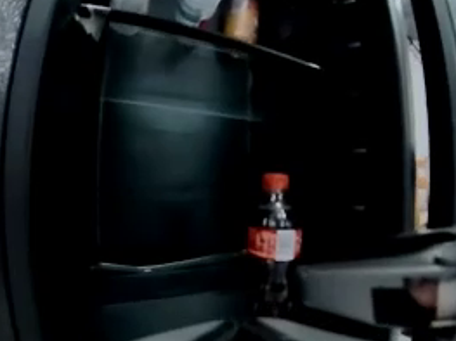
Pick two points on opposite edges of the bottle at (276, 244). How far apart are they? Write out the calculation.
True span: about 5.2 cm
Opposite edges: (248, 244), (299, 244)
Span in pixels = 299 - 248 = 51 px
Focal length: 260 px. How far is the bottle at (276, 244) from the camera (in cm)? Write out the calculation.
Depth = focal length * true span / span in pixels = 260 * 5.2 / 51 = 26.5 cm
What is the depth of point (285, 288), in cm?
26.2
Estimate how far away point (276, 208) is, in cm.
27.4
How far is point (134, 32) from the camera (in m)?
0.391
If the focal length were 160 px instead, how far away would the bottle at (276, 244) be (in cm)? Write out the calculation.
Depth = focal length * true span / span in pixels = 160 * 5.2 / 51 = 16.3 cm
